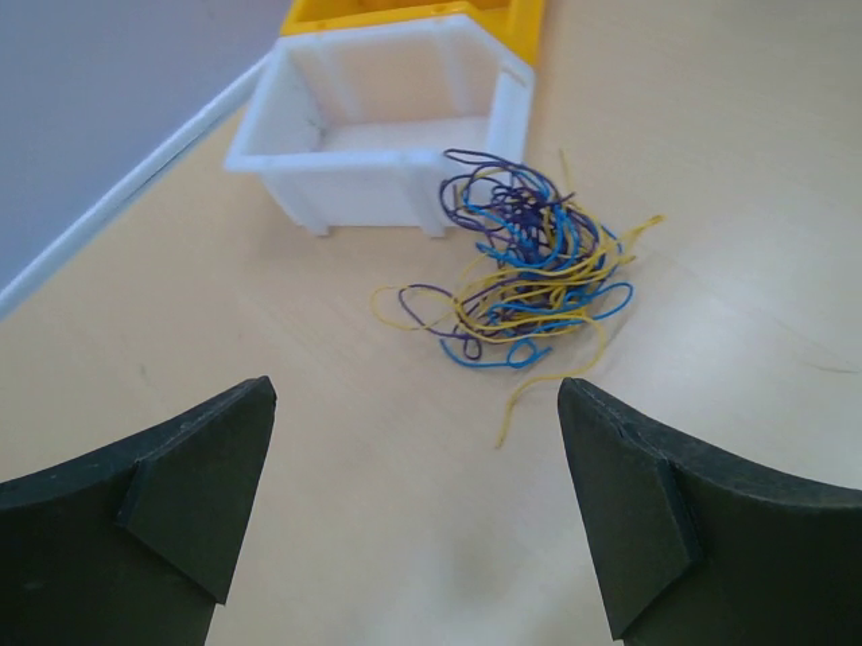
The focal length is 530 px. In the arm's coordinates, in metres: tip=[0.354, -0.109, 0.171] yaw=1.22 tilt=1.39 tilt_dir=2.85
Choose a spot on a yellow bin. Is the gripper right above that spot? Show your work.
Yellow bin: at (513, 20)
Going straight down, the gripper lands at: (507, 494)
Gap right in the image ≈ 0.036 m
Gap up in the image ≈ 0.308 m
Image right, in the arm's axes = (cos(yaw), sin(yaw)) = (cos(1.22), sin(1.22)) = (0.344, 0.939)
Image up, in the arm's axes = (-sin(yaw), cos(yaw)) = (-0.939, 0.344)
Move = gap right · image right + gap up · image up = 0.036 · (0.344, 0.939) + 0.308 · (-0.939, 0.344) = (-0.277, 0.140) m
Target = tip + move = (0.354, -0.109) + (-0.277, 0.140) = (0.077, 0.031) m
Length of the move = √((-0.277)² + 0.140²) = 0.310 m
Lined up (within 0.02 m)? 0.310 ≥ 0.02, so no
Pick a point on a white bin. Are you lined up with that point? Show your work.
White bin: at (354, 113)
Going straight down, the gripper lands at: (507, 494)
Gap right in the image ≈ -0.097 m
Gap up in the image ≈ 0.295 m
Image right, in the arm's axes = (cos(yaw), sin(yaw)) = (cos(1.22), sin(1.22)) = (0.344, 0.939)
Image up, in the arm's axes = (-sin(yaw), cos(yaw)) = (-0.939, 0.344)
Move = gap right · image right + gap up · image up = -0.097 · (0.344, 0.939) + 0.295 · (-0.939, 0.344) = (-0.310, 0.010) m
Target = tip + move = (0.354, -0.109) + (-0.310, 0.010) = (0.044, -0.099) m
Length of the move = √((-0.310)² + 0.010²) = 0.310 m
Lined up (within 0.02 m)? 0.310 ≥ 0.02, so no
